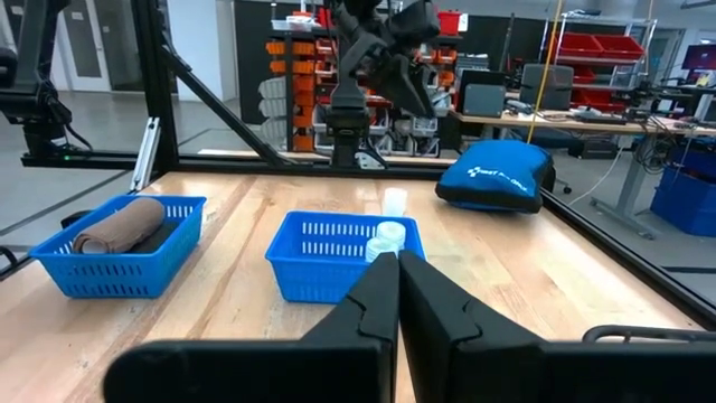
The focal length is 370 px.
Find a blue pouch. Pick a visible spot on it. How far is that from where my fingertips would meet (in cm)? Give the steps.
Where the fingertips would meet: at (393, 266), depth ≈ 10.9 cm
Blue pouch: at (490, 180), depth ≈ 57.4 cm
Ahead = object depth - fingertip depth = 57.4 - 10.9 = 46.5 cm
Right of the fingertips ≈ 19.8 cm
Down from the fingertips ≈ -5.5 cm
Distance = √(ahead² + right² + down²) = √(46.5² + 19.8² + (-5.5)²) = 50.8 cm
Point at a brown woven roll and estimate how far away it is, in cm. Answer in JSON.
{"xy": [123, 230], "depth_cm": 35.5}
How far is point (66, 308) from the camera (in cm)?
34.0
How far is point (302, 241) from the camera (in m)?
0.437
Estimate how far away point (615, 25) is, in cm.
354.2
